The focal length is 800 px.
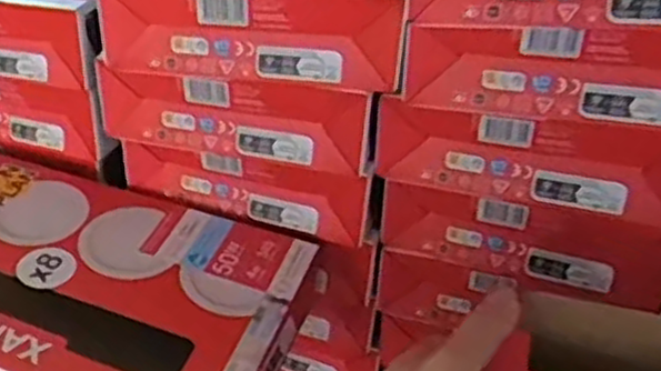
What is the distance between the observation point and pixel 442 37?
47.7 cm

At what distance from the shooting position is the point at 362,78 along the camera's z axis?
0.492 m

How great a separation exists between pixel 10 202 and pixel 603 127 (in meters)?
0.394

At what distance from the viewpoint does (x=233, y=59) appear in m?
0.496

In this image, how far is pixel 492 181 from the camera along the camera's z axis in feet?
1.731

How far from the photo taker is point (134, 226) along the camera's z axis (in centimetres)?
55.7

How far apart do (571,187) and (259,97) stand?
0.197 m

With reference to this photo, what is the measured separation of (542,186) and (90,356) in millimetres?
293

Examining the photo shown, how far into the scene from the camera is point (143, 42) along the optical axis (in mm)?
491

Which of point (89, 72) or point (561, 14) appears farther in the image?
point (89, 72)

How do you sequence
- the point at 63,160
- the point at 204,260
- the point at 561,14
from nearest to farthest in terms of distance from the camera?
1. the point at 561,14
2. the point at 204,260
3. the point at 63,160

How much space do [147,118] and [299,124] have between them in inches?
4.23

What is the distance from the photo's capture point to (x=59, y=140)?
603mm

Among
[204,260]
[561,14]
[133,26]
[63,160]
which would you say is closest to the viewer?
[561,14]

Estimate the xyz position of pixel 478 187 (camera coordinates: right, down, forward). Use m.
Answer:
(0.091, 0.001, 0.533)

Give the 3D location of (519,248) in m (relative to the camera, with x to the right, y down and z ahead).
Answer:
(0.122, 0.042, 0.554)

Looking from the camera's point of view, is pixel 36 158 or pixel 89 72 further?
pixel 36 158

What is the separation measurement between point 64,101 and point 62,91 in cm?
1.6

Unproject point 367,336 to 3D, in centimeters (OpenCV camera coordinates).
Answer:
(2.8, 12.0, 65.0)

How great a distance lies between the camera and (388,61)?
1.599 feet

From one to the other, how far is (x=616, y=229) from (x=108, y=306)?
31.3 centimetres

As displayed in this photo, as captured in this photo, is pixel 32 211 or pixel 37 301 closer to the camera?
pixel 37 301

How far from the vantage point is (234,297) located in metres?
0.514
